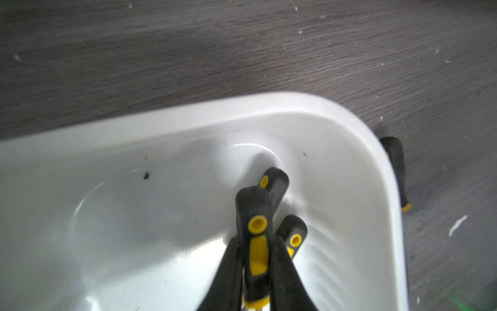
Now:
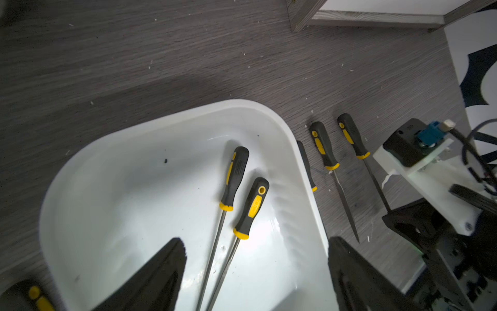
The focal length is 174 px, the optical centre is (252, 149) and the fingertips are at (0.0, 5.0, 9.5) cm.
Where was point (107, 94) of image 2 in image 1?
[48, 45]
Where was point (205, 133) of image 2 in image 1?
[219, 140]
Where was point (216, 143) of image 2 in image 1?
[236, 155]
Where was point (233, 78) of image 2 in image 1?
[273, 48]
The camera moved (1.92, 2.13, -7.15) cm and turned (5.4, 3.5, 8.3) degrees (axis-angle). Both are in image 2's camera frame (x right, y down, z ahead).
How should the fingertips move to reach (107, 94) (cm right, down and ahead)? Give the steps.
Match in image 1: (48, 45)
Lens distortion: small
Corrected for the turn = (48, 45) rotated by (-5.4, -3.5, -8.3) degrees = (18, 91)
Disparity in x = 18 − 107 = -89 px
Pixels from centre = 18 − 252 = -234 px
Depth = (focal length × move right − pixels from centre × move ahead) ÷ disparity = (174 × 1.92 − (-234) × (-7.15)) ÷ (-89) = (334.08 − 1673.1) ÷ (-89) = -1339.02 ÷ (-89) = 15.0 cm
Right of the camera ≈ -12.6 cm
Down from the camera ≈ -4.5 cm
From the fingertips = (right, down, depth) − fingertips = (-12.6, -4.5, 15.0) − (0.0, 5.0, 9.5) = (-12.6, -9.5, 5.5) cm
Between the fingers? no
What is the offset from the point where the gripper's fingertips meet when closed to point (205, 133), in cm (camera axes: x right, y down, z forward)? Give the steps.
Match in image 1: (219, 140)
Lens distortion: small
Corrected for the turn = (219, 140) rotated by (-5.4, -3.5, -8.3) degrees = (208, 162)
Disparity in y = 162 − 133 = 29 px
Pixels from centre = 162 − 149 = 13 px
Depth = (focal length × move down − pixels from centre × move ahead) ÷ disparity = (174 × 2.13 − 13 × (-7.15)) ÷ 29 = (370.62 − (-92.95)) ÷ 29 = 463.57 ÷ 29 = 16.0 cm
Right of the camera = (x − centre x) × depth ÷ focal length = (205 − 252) × 16.0 ÷ 174 = -4.3 cm
Down from the camera = (y − centre y) × depth ÷ focal length = (133 − 149) × 16.0 ÷ 174 = -1.5 cm
From the fingertips = (right, down, depth) − fingertips = (-4.3, -1.5, 16.0) − (0.0, 5.0, 9.5) = (-4.3, -6.5, 6.5) cm
Between the fingers? no
